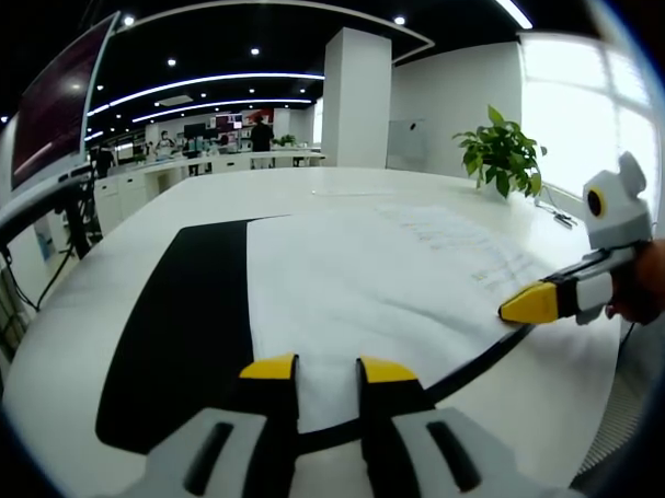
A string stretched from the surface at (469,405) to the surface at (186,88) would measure 651 centimeters.
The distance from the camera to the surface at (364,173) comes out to 92 centimeters.
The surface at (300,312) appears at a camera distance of 16 centimeters.
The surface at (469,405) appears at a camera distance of 9 centimeters.
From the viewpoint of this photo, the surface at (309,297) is 17 centimeters away.
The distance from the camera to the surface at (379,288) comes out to 18 centimeters.
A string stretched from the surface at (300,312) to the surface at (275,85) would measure 693 centimeters.
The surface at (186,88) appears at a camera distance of 372 centimeters.
